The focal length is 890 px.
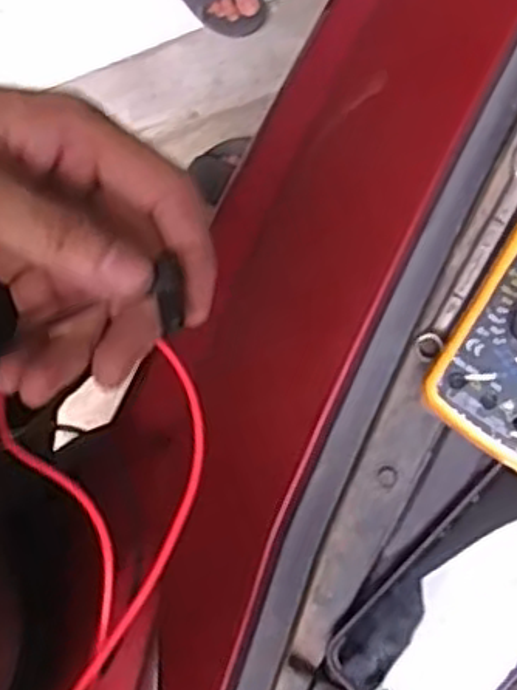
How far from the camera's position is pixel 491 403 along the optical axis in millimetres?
462

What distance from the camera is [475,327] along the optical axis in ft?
1.528

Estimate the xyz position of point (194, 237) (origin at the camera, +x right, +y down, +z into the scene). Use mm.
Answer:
(-22, -38, 313)

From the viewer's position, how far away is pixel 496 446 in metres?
0.463

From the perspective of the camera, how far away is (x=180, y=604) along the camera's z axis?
0.499 meters

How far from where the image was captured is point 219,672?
488 millimetres

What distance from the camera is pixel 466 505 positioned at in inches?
19.48

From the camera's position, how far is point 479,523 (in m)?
0.491

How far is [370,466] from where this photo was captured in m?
0.509

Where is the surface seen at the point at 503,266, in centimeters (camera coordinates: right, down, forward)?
(13.3, -4.2, 46.8)

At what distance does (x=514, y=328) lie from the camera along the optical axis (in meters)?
0.465
